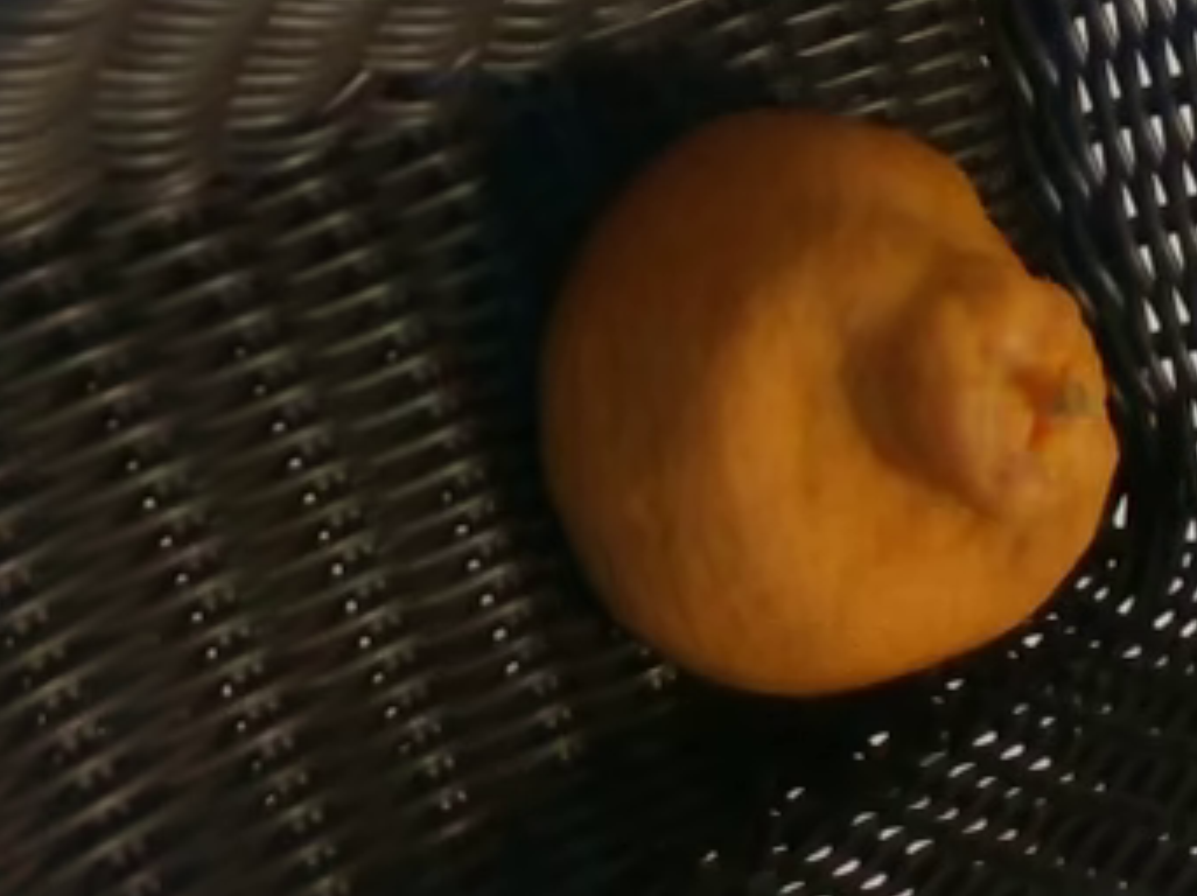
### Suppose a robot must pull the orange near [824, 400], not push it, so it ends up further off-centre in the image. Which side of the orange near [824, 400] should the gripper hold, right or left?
Right

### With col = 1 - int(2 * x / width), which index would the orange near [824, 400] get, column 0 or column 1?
Column 0

